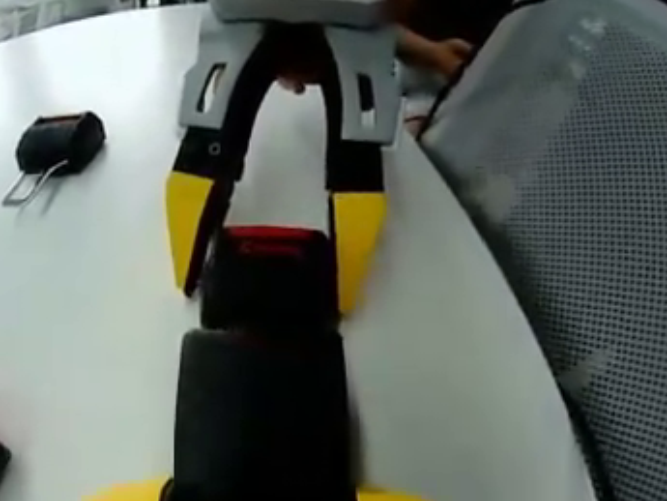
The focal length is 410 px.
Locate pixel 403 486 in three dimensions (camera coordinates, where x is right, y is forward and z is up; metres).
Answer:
(0.028, 0.125, -0.080)

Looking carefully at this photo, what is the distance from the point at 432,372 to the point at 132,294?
13.1 cm

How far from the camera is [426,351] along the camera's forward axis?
16.6 centimetres

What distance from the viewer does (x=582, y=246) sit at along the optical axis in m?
0.18

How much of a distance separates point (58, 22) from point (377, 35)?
2270 mm

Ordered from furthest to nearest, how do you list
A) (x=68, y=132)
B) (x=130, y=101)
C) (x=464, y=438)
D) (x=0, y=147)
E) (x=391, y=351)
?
(x=130, y=101)
(x=0, y=147)
(x=68, y=132)
(x=391, y=351)
(x=464, y=438)

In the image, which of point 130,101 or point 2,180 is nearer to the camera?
point 2,180

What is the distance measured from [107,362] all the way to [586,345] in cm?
21.9

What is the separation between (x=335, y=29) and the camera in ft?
0.55

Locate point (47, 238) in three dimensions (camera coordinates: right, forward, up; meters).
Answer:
(-0.146, 0.174, 0.009)

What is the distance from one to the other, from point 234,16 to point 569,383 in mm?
234

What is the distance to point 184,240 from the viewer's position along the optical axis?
158mm

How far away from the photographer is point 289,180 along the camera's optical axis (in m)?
0.23

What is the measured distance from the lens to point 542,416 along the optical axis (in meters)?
0.15

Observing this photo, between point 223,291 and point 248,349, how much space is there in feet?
0.12

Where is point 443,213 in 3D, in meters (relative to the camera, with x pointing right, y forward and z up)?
(0.065, 0.233, 0.022)

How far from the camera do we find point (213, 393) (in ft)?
0.34

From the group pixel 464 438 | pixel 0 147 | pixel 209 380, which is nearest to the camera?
pixel 209 380

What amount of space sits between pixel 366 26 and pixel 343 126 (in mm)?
51

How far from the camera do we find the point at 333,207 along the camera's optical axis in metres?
0.16

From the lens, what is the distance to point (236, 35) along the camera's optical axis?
16.8cm

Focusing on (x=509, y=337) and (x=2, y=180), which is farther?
(x=2, y=180)
